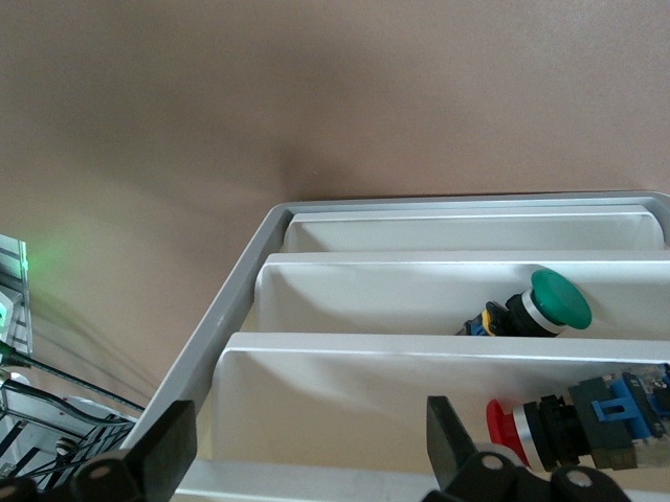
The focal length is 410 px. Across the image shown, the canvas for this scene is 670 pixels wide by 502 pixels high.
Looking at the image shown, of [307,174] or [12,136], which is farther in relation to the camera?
[12,136]

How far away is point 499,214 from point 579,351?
0.425ft

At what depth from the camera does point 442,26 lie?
24.5cm

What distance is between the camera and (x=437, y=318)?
26.2 centimetres

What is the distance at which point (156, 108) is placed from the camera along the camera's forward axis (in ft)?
1.00

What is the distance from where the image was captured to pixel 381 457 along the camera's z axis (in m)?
0.22

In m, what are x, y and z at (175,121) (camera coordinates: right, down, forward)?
(-0.125, -0.103, 0.309)

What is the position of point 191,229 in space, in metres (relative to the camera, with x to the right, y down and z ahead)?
(-0.133, -0.024, 0.367)

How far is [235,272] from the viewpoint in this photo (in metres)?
0.25

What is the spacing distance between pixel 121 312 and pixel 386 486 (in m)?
0.40

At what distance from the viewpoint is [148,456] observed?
0.379 ft

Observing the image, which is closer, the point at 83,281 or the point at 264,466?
the point at 264,466

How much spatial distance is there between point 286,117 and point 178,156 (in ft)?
0.32

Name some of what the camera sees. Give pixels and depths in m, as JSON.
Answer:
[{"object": "green-capped button", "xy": [549, 301], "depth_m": 0.215}, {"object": "drawer fronts", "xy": [441, 365], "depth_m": 0.188}]

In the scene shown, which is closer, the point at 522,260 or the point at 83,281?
the point at 522,260

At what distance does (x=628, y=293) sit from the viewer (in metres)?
0.23

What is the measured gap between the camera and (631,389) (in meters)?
0.16

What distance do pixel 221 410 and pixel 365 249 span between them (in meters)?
0.16
